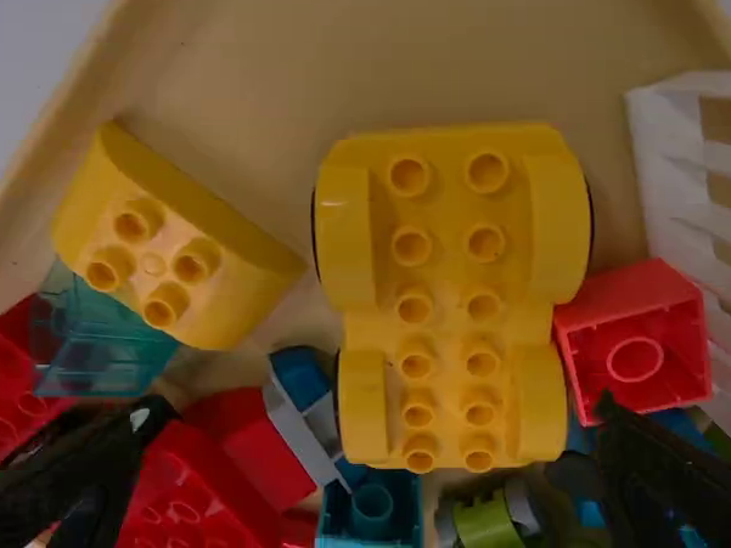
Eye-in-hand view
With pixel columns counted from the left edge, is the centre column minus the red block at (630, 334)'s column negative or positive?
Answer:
negative
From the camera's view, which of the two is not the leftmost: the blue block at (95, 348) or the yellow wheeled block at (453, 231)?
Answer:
the yellow wheeled block
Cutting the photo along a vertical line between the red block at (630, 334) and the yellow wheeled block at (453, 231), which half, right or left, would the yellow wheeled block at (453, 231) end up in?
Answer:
left
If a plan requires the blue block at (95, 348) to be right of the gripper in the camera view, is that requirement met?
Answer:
no
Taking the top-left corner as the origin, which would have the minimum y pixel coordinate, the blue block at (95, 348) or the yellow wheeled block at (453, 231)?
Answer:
the yellow wheeled block
